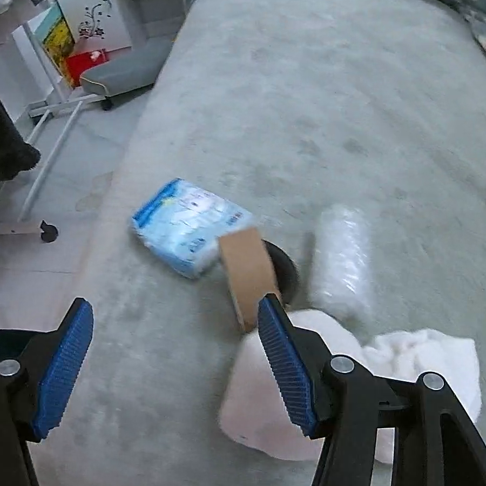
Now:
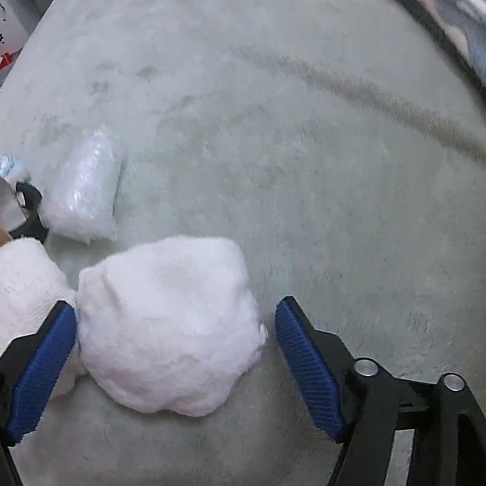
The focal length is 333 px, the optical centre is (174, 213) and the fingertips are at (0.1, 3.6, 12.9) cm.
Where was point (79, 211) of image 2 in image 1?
[360, 296]
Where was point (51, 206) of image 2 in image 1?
[331, 285]
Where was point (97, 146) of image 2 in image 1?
[358, 229]
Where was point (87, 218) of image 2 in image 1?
[366, 305]
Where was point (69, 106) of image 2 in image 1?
[274, 155]
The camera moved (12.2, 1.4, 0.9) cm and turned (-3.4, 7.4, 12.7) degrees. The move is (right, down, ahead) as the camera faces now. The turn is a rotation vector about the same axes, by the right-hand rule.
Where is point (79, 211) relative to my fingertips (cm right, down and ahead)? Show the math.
Match in image 1: (360, 296)
Lens distortion: too large to triangulate
Estimated depth ~ 14.9 cm
Right of the camera = (x - centre x) * depth / focal length = (79 - 174) * 14.9 / 333 = -4.3 cm
Down from the camera = (y - centre y) * depth / focal length = (211 - 213) * 14.9 / 333 = -0.1 cm
From the fingertips = (right, down, depth) - fingertips = (-4.3, -0.1, 14.9) - (0.1, 3.6, 12.9) = (-4.4, -3.7, 2.0) cm
Between the fingers? no
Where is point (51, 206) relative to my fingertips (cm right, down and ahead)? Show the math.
Match in image 1: (331, 285)
Lens distortion: too large to triangulate
Estimated depth ~ 15.4 cm
Right of the camera ~ -6.0 cm
Down from the camera ~ -0.3 cm
From the fingertips = (right, down, depth) - fingertips = (-6.0, -0.3, 15.4) - (0.1, 3.6, 12.9) = (-6.1, -3.9, 2.5) cm
Between the fingers? no
